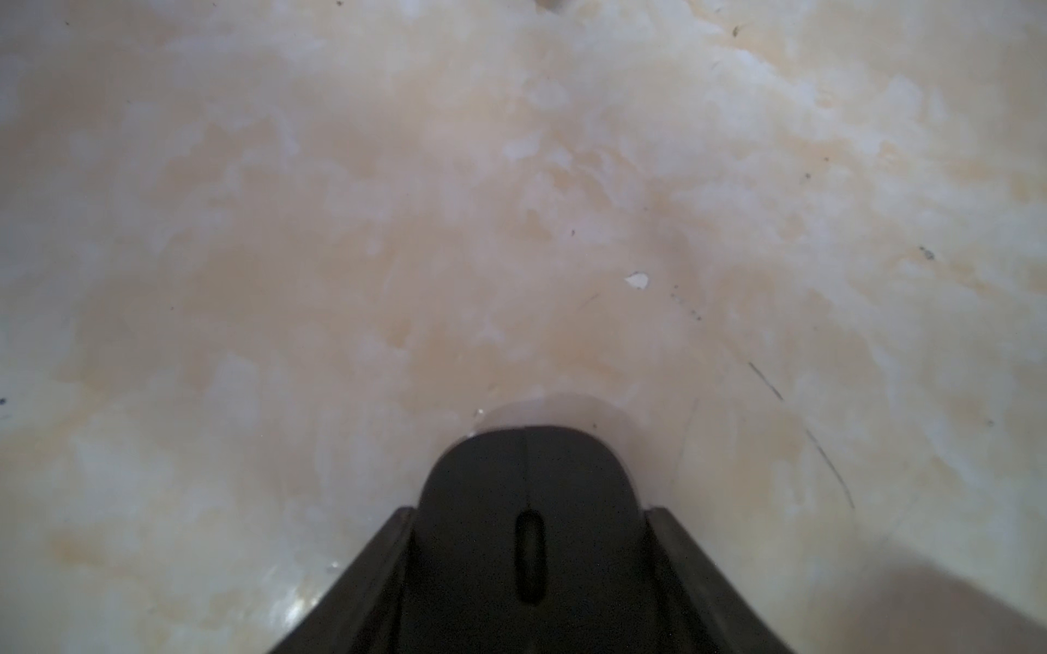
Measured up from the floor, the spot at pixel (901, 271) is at 0.0 cm.
